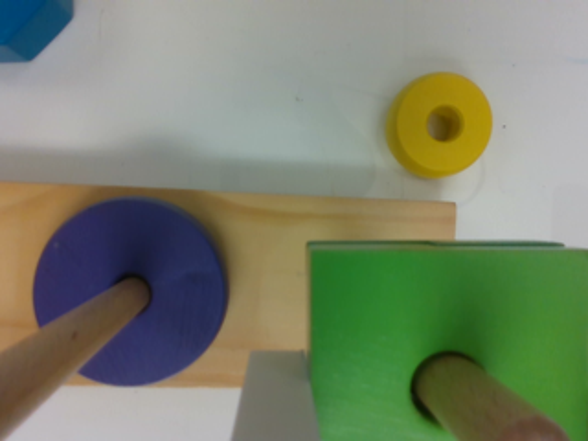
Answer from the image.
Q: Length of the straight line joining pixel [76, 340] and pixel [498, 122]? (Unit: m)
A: 0.221
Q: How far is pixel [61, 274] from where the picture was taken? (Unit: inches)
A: 8.8
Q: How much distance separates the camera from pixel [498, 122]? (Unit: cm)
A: 27.7
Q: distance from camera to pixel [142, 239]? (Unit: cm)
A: 22.6
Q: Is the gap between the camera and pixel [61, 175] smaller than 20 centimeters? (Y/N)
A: N
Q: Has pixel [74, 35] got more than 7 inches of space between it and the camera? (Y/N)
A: Y
